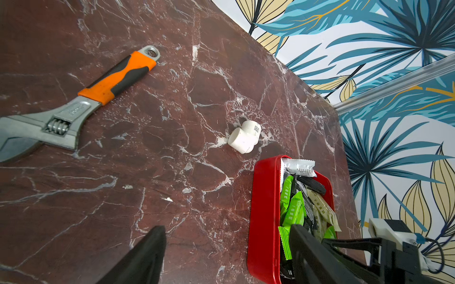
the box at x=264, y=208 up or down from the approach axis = Down
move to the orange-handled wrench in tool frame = Left by 16.1 cm, up by 3.8 cm, forward by 10.0 cm
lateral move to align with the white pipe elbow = Right by 2.8 cm
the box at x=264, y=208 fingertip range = 18.2 cm
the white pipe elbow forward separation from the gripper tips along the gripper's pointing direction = 18.1 cm
